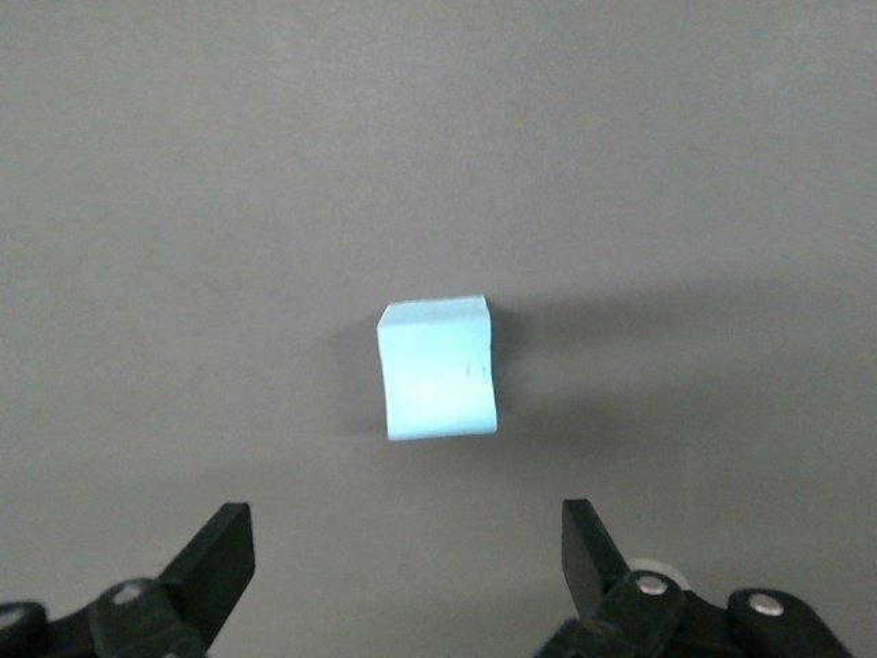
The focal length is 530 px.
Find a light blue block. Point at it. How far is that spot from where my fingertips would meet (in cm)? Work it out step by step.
Where the fingertips would meet: pixel (409, 535), depth: about 16.4 cm
Light blue block: pixel (433, 342), depth: about 26.3 cm
Ahead = object depth - fingertip depth = 26.3 - 16.4 = 9.9 cm
Right of the fingertips: about 0.6 cm
Down from the fingertips: about -5.9 cm
Straight-line distance = sqrt(ahead^2 + right^2 + down^2) = sqrt(9.9^2 + 0.6^2 + (-5.9)^2) = 11.5 cm
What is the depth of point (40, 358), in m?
0.335
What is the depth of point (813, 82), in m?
0.286
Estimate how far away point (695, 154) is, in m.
0.296
